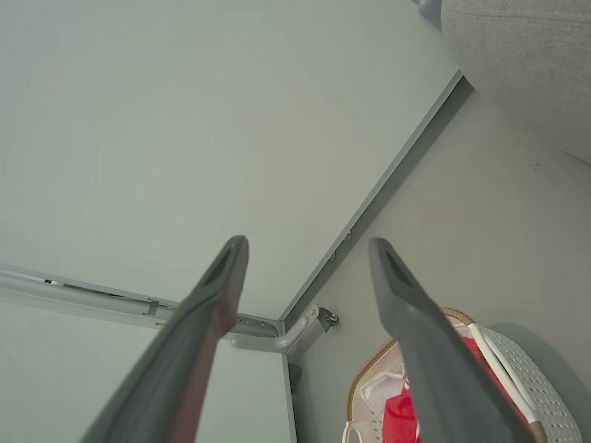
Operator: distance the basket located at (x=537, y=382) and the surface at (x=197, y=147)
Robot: approx 68.1 cm
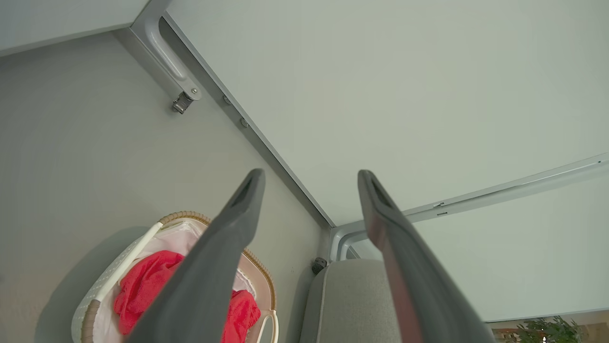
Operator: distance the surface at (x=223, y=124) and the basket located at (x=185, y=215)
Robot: approx 42.7 cm
